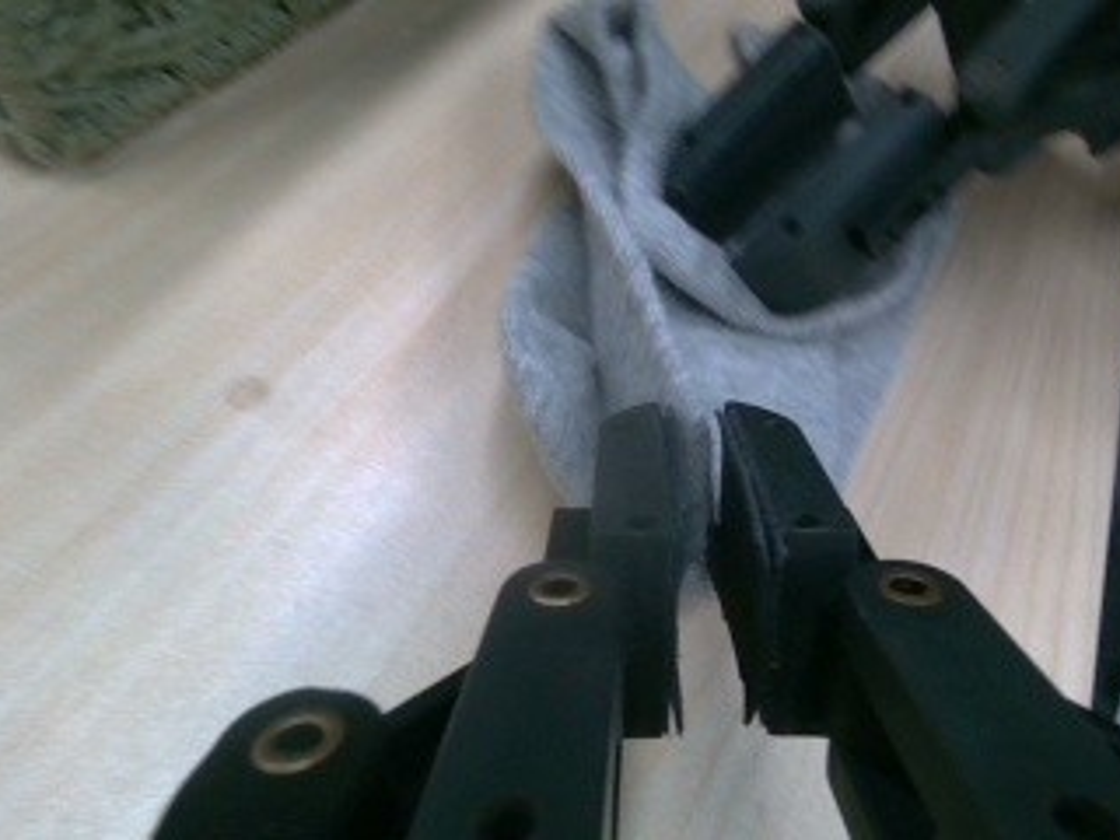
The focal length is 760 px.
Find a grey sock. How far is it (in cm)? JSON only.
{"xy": [638, 323], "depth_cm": 11.0}
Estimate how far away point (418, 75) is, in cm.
16.7
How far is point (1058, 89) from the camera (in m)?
0.109
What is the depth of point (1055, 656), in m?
0.139
